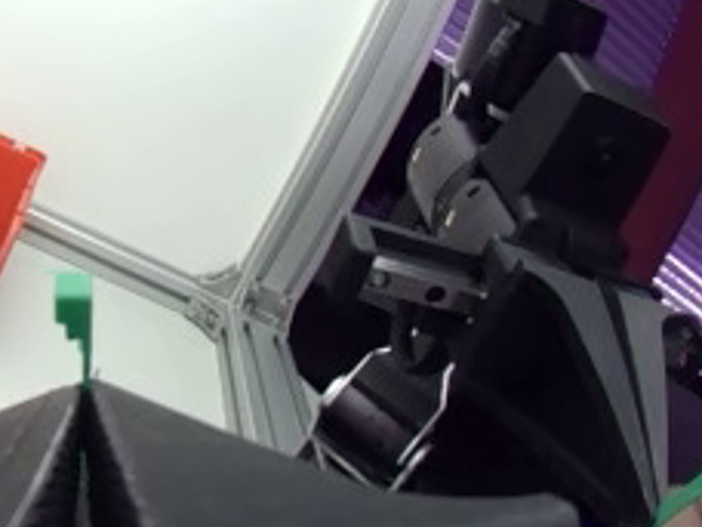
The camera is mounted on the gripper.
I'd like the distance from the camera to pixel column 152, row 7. Seen from the camera, pixel column 152, row 7 lies at a depth of 720 mm.
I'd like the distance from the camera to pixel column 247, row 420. Seen from the camera, pixel column 247, row 420 lies at a depth of 623 mm.
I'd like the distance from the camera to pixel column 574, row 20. Seen from the camera, pixel column 574, row 20 lies at a depth of 270 mm.
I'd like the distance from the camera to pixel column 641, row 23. Seen from the camera, pixel column 641, row 23 lies at a depth of 2715 mm.
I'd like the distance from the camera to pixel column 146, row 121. Seen from the camera, pixel column 146, row 121 lies at a depth of 766 mm.
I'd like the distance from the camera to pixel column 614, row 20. Seen from the camera, pixel column 614, row 20 lies at a depth of 2686 mm.
